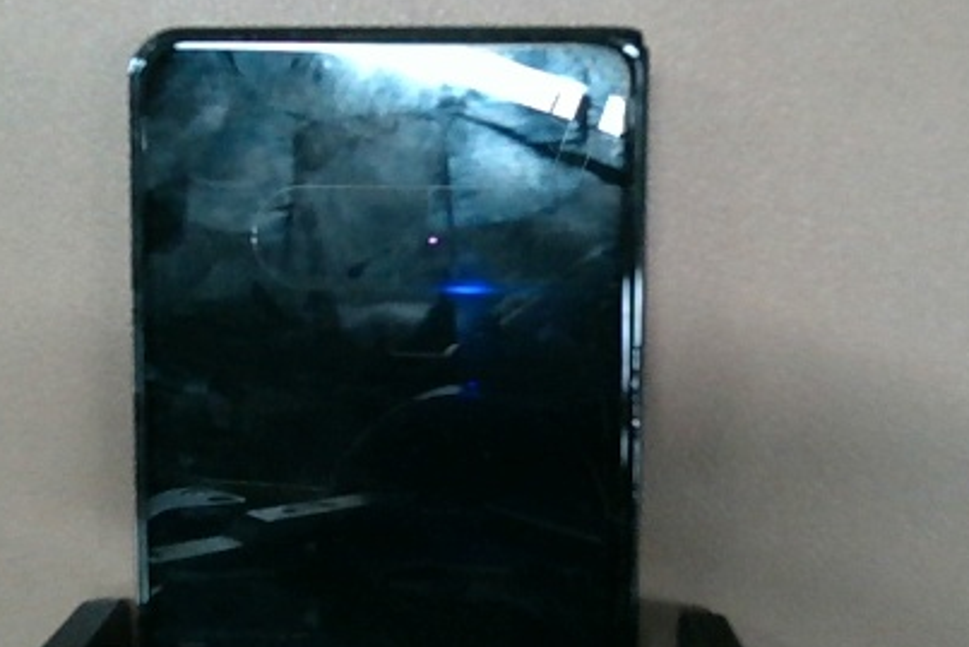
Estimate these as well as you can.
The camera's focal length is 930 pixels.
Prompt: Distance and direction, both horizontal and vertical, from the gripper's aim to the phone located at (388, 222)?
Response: 1 mm to the left, then 73 mm up.

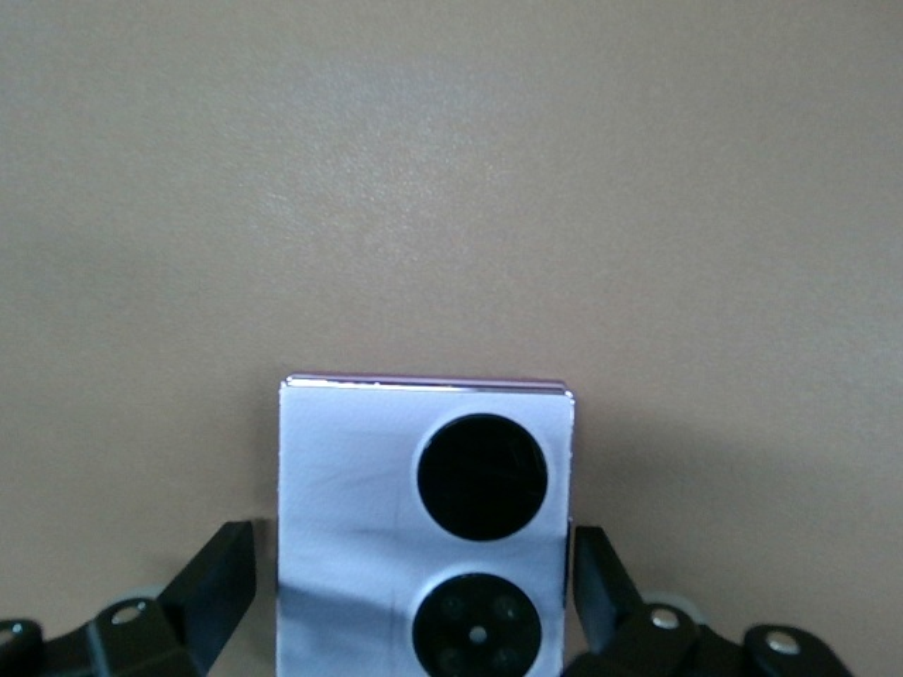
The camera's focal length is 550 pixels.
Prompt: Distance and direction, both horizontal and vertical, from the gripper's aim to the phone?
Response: 3 mm to the right, then 26 mm up.

